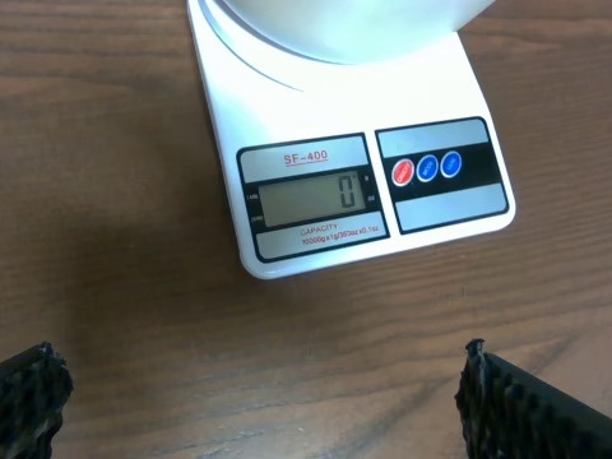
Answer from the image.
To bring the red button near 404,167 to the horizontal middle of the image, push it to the left.
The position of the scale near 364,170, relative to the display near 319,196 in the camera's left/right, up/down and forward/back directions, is 23 millimeters right, 14 millimeters up and 7 millimeters forward.
